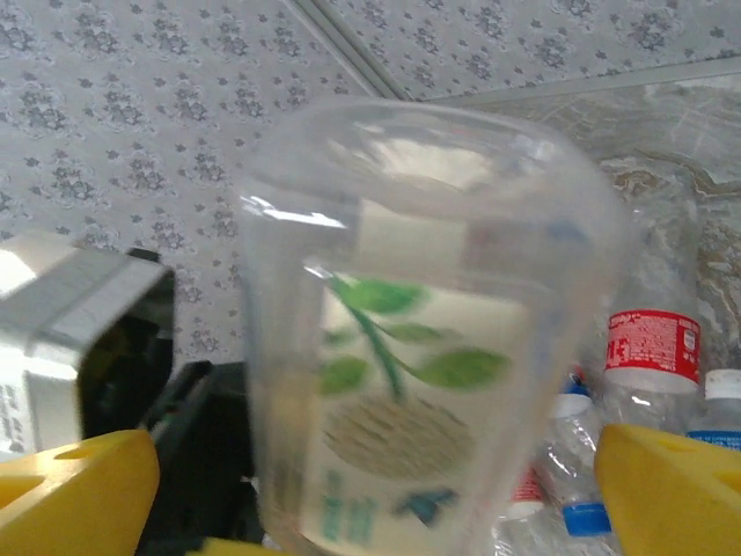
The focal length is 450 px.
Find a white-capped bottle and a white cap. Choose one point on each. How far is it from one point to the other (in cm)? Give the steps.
White-capped bottle: at (716, 428), depth ≈ 28.2 cm
White cap: at (721, 381), depth ≈ 30.0 cm
Offset across the image ≈ 3.1 cm
Depth offset = 30.0 - 28.2 = 1.8 cm
Total distance = sqrt(offset across the image^2 + depth offset^2) = sqrt(3.1^2 + 1.8^2) = 3.6 cm
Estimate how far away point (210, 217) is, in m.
0.677
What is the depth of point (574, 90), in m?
0.570
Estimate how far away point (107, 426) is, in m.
0.112
